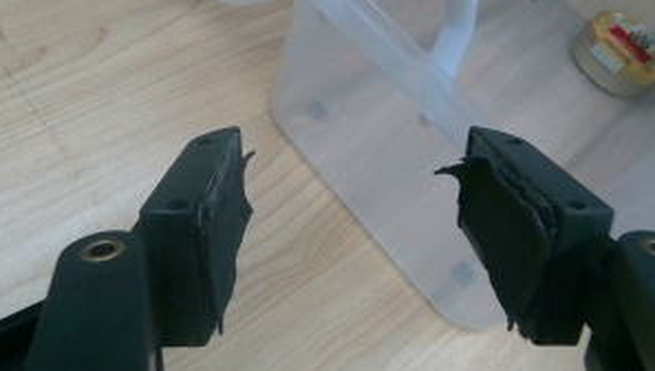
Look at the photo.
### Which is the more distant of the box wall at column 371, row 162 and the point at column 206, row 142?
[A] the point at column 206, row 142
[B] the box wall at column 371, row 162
B

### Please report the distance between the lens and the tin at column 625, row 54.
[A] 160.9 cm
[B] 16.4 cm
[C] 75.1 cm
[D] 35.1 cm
D

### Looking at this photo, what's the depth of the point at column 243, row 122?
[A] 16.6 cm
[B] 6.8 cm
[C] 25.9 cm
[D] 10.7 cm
C

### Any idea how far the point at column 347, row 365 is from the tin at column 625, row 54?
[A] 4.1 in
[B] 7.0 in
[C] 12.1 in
C

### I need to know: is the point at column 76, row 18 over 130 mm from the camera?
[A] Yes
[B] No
A

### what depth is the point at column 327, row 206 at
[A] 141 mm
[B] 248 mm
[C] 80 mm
B

